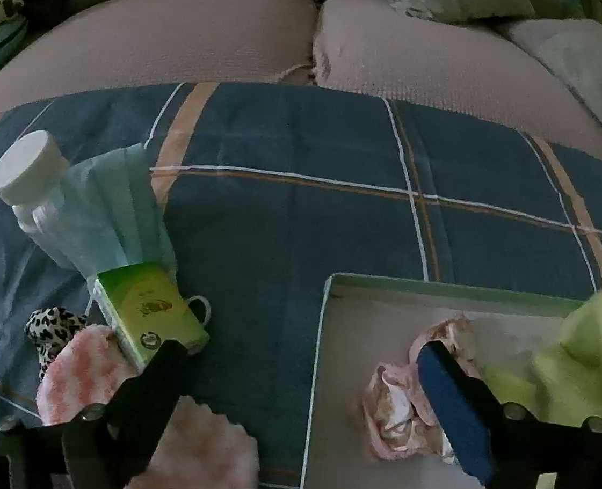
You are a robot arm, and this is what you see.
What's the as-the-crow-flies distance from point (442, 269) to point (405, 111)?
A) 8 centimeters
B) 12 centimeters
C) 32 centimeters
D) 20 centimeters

D

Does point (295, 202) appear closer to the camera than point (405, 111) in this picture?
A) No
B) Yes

B

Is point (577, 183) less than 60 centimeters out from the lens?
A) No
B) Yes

B

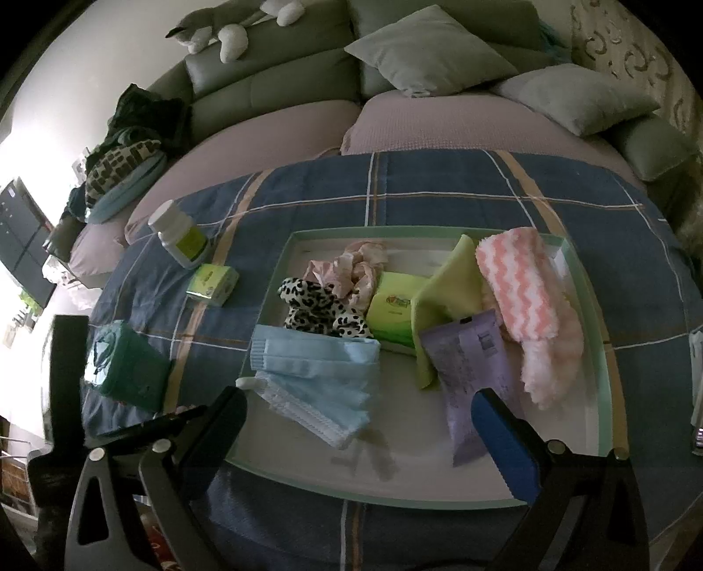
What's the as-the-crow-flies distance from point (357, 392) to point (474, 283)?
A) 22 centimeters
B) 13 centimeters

B

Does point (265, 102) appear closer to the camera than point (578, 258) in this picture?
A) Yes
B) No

B

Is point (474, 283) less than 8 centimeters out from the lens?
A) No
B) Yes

A

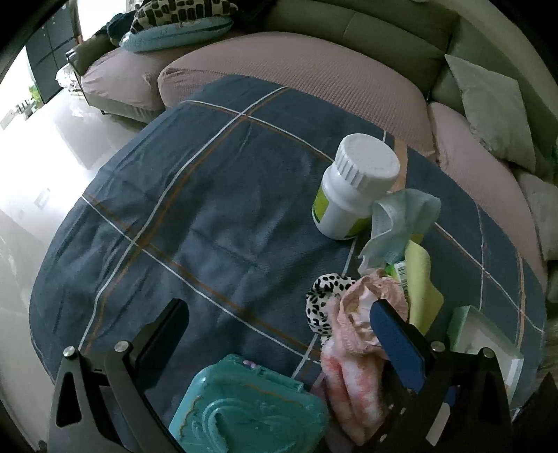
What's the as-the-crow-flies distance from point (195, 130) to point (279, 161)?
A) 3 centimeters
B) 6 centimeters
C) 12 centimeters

C

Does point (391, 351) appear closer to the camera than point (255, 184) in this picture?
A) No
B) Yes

B

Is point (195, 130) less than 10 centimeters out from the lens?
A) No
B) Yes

A

